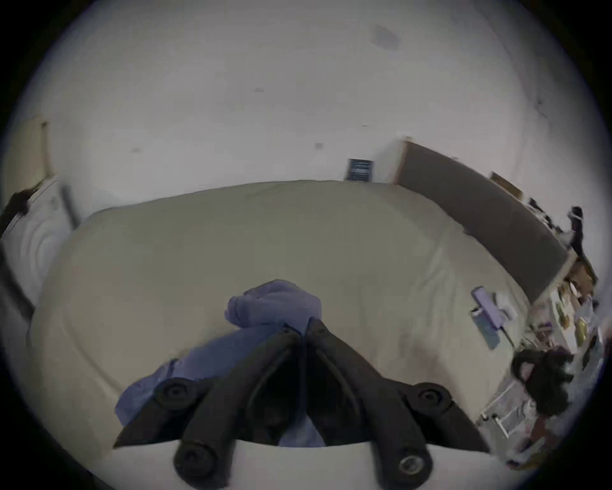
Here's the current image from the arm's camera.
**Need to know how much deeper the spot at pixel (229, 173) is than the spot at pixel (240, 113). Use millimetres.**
162 millimeters

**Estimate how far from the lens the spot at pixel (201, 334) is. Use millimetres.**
263 millimeters

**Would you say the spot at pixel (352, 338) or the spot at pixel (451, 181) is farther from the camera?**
the spot at pixel (451, 181)

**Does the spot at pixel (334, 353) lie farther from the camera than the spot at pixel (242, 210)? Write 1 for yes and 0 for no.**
0

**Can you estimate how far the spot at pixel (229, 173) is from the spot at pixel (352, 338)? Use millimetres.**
870 millimeters

